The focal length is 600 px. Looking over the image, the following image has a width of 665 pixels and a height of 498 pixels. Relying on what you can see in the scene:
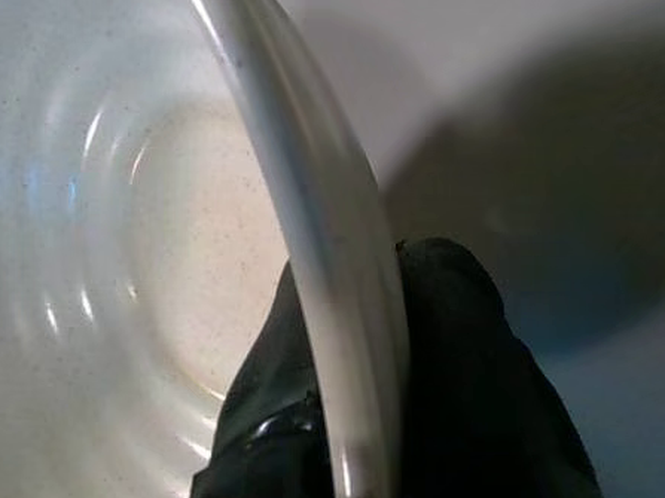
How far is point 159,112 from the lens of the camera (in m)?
0.138

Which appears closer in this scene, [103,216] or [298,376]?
[298,376]

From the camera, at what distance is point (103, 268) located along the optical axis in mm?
165

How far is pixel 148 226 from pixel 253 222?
0.119 feet

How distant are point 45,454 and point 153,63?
0.368 ft

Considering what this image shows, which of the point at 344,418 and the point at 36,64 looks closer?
the point at 344,418

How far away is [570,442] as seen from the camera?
0.220 ft

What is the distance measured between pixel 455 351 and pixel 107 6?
0.101 metres

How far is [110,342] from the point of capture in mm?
169

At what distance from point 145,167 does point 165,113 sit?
1.8cm

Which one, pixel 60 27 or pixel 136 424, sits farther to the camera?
pixel 136 424

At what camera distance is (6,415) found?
17.0 centimetres

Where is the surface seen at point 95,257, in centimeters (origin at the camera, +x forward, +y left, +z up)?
(16.4, 6.4, -0.2)

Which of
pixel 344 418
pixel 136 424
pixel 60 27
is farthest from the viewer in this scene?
pixel 136 424

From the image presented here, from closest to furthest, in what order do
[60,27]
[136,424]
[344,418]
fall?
[344,418] → [60,27] → [136,424]

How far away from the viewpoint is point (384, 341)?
63 mm

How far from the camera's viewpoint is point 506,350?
0.069m

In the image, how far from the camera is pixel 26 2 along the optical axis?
0.126 metres

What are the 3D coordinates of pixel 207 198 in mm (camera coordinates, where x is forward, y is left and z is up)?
(140, 29, 12)

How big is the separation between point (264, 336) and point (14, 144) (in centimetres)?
11.8

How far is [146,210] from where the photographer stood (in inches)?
6.05

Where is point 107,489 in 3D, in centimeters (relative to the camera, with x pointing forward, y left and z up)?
(16.6, 6.0, -6.4)

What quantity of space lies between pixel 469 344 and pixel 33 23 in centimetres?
12.1
